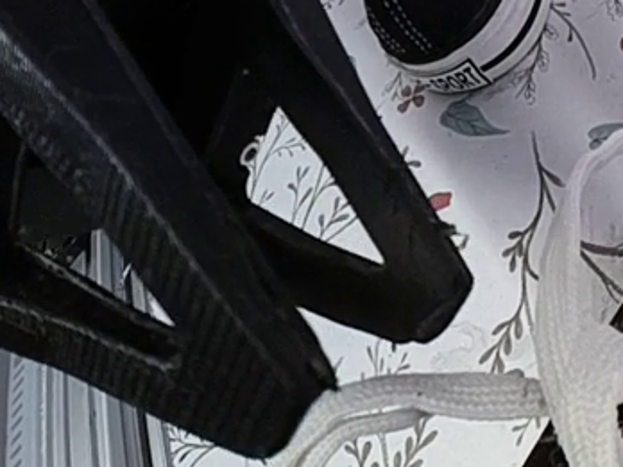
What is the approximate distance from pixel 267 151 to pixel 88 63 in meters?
0.23

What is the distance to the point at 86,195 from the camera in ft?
0.21

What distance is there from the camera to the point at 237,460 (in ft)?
0.71

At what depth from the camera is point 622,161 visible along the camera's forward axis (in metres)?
0.16

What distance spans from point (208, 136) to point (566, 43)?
0.14 m

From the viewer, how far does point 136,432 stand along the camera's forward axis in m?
0.27

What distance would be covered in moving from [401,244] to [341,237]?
13.7 cm

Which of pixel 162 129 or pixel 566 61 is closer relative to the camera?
pixel 162 129

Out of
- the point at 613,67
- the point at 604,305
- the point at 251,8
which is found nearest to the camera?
the point at 251,8

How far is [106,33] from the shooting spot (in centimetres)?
6.9

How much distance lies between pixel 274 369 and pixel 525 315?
12.2 cm

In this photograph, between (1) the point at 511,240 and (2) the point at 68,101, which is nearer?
(2) the point at 68,101

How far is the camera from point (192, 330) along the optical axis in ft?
0.21

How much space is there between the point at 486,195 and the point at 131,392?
0.482 ft

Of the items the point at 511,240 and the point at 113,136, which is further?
the point at 511,240

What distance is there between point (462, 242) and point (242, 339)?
142mm

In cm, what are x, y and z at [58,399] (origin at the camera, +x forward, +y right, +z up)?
(34.2, -15.3, -10.3)

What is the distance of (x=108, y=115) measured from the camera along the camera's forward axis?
0.206 feet

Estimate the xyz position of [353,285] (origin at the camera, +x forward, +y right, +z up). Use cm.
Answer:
(10.3, 0.7, -0.9)

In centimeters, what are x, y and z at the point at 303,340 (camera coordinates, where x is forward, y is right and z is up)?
(6.2, -0.1, -1.1)

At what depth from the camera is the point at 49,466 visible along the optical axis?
0.31 m

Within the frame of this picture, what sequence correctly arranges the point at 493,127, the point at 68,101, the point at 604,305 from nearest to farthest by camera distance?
the point at 68,101 → the point at 604,305 → the point at 493,127

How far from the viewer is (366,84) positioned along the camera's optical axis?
263mm
